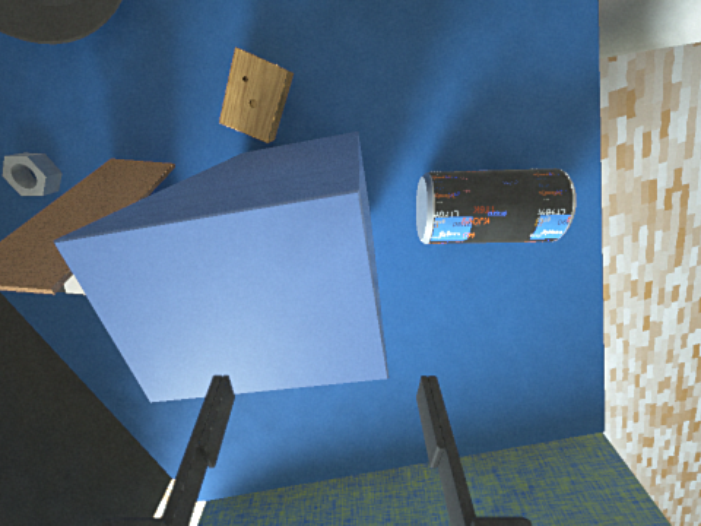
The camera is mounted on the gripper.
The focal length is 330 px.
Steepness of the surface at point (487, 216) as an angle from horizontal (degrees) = 3
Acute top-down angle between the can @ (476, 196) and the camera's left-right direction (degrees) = 1
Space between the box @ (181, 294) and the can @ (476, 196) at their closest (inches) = 1.8
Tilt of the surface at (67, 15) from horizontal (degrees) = 31
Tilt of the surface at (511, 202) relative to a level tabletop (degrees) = 24
